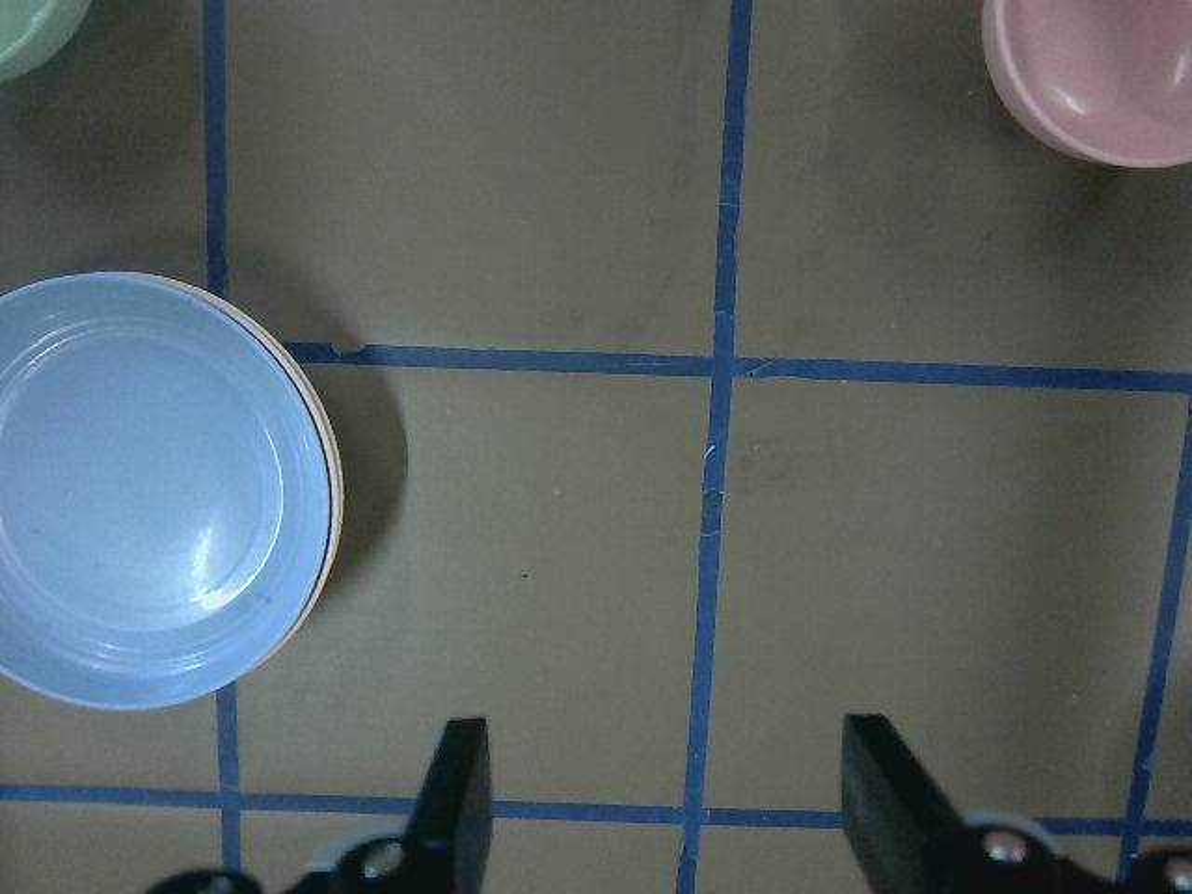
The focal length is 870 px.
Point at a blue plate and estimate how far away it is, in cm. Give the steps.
Pixel: (168, 479)
Edge pixels: (166, 282), (166, 704)
Apparent size = 704 - 282 = 422 px
True size ~ 19.8 cm
Depth = focal length * true size / apparent size = 870 * 19.8 / 422 = 40.8 cm
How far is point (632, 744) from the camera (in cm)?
45.6
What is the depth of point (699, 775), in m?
0.458
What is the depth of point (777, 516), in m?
0.436
